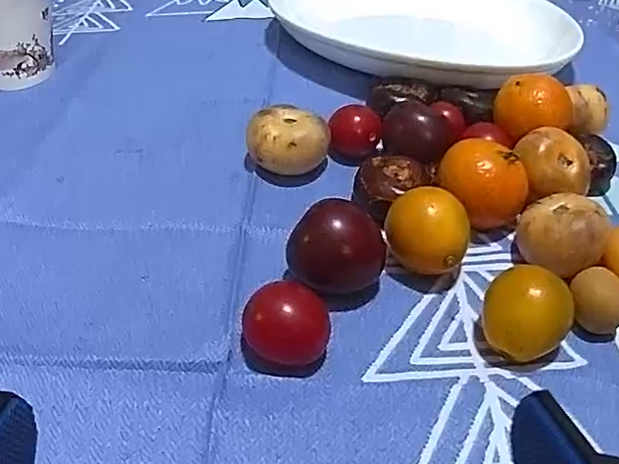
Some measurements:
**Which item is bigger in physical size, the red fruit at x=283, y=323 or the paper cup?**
The paper cup

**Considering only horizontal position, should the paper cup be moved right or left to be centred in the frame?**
Right

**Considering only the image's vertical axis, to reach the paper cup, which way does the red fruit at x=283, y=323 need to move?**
Up

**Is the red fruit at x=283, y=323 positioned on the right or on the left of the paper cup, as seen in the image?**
Right

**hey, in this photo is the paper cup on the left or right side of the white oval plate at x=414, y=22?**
Left

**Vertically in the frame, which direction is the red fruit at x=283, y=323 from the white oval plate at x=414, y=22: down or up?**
Down

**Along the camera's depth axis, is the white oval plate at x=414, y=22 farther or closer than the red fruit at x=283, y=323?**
Farther

